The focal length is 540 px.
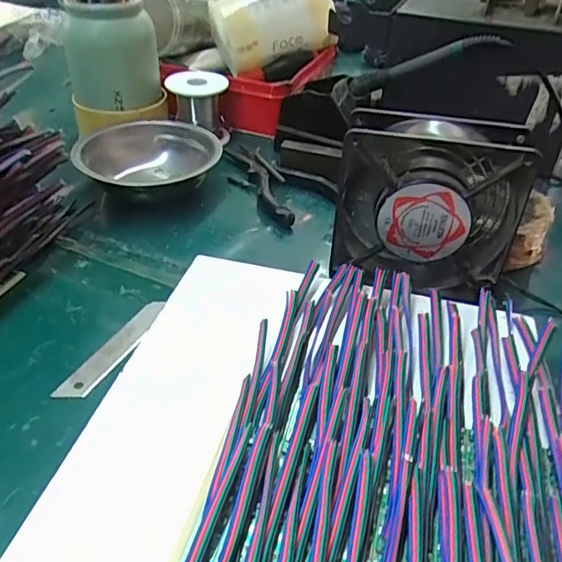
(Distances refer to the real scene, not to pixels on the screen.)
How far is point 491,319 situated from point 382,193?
0.107 meters

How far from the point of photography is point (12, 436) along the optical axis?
0.295 meters

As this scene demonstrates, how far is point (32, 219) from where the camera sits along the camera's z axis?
42.2cm

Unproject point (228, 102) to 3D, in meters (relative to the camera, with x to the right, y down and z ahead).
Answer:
(-0.057, -0.192, 0.583)

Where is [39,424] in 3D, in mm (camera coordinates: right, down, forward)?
(-135, 80, 301)

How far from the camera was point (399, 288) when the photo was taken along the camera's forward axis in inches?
12.89

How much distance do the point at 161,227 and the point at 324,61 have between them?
367 millimetres

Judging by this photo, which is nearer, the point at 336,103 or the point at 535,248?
the point at 535,248

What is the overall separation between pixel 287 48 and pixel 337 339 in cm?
45.3

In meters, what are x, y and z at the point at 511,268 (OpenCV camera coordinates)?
(0.183, -0.010, 0.429)

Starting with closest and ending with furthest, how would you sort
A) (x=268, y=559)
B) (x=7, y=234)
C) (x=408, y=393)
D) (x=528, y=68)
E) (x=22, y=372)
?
(x=268, y=559)
(x=408, y=393)
(x=22, y=372)
(x=7, y=234)
(x=528, y=68)

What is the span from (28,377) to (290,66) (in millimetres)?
491

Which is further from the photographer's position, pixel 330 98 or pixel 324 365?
pixel 330 98

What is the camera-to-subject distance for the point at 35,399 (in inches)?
12.37

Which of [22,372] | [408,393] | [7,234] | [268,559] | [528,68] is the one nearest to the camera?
[268,559]

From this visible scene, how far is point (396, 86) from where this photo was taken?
542 mm

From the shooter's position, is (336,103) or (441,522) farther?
(336,103)

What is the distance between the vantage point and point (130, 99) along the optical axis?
1.714 feet

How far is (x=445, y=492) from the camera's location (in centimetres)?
22.9

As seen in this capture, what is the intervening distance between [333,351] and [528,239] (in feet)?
0.690

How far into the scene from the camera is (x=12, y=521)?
0.258 meters

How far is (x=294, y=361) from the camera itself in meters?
0.291

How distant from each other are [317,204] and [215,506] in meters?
0.320
